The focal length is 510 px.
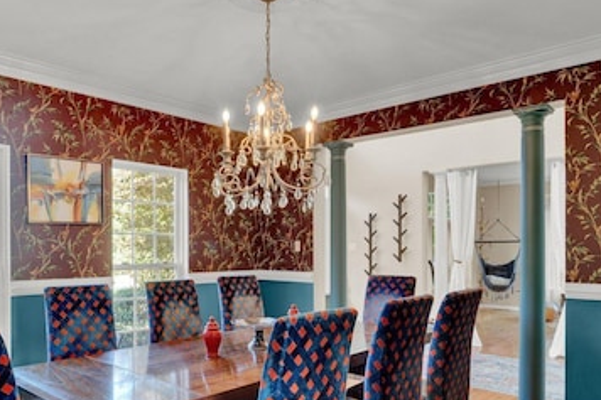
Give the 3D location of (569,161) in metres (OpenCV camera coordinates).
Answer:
(1.92, -0.26, 3.96)

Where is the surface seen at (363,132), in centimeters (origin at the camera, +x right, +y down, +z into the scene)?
(56, -61, 490)

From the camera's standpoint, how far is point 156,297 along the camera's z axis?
3.24 metres

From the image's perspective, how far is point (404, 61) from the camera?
397 cm

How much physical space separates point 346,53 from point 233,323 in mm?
2059

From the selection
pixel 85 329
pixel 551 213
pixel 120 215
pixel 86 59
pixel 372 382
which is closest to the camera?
pixel 372 382

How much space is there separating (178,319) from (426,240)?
491cm

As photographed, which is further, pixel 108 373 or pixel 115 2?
pixel 115 2

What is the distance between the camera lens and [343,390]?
6.25 feet

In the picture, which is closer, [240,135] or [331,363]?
[331,363]

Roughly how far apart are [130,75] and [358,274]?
5.05 meters

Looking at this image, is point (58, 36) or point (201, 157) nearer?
point (58, 36)

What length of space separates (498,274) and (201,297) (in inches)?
239

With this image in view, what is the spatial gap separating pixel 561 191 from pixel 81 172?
5469 mm

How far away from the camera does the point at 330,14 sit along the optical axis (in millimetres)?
3122

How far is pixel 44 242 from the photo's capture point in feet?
12.3

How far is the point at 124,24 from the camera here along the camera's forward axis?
3.14 m

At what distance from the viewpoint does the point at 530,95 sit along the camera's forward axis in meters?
4.08

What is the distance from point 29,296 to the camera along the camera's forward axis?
11.8 feet

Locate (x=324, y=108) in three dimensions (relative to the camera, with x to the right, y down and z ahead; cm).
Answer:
(21, -85, 502)

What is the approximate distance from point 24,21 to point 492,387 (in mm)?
4702

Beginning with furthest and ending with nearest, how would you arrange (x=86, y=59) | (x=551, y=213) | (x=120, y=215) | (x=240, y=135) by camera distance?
(x=551, y=213), (x=240, y=135), (x=120, y=215), (x=86, y=59)

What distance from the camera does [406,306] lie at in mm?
2179
